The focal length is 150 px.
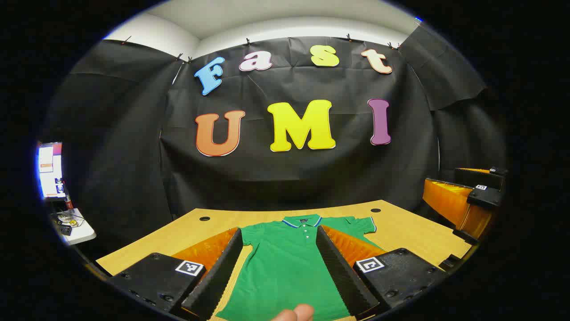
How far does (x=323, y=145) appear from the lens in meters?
0.671

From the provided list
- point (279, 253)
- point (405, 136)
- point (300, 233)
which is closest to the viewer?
point (279, 253)

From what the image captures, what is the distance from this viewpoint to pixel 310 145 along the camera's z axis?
0.677 metres

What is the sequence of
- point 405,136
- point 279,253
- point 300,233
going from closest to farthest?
1. point 279,253
2. point 300,233
3. point 405,136

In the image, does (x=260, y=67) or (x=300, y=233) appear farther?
(x=260, y=67)

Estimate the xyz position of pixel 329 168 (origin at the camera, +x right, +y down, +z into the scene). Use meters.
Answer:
(0.219, 0.035, 0.667)

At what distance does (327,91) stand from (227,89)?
58.5cm

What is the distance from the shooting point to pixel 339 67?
626 millimetres

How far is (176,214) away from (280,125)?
924mm

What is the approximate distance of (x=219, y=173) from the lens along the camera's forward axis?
69.9 cm

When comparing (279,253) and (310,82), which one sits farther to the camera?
(310,82)

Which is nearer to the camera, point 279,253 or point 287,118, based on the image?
point 279,253

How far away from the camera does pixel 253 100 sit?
0.716 metres

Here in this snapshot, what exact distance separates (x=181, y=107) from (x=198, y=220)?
77.6 centimetres

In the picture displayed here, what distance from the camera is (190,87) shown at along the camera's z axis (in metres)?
0.690

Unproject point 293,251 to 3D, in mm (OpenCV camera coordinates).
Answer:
(26, 285, 330)

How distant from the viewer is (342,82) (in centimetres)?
64.0

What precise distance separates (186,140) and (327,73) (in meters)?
0.932

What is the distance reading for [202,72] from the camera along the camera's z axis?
682 mm

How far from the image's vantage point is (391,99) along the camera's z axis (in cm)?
58.1

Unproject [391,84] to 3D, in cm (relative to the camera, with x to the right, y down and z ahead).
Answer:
(65.1, -53.8, 55.3)

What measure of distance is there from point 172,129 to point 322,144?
0.898m

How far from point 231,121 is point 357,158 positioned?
0.707m
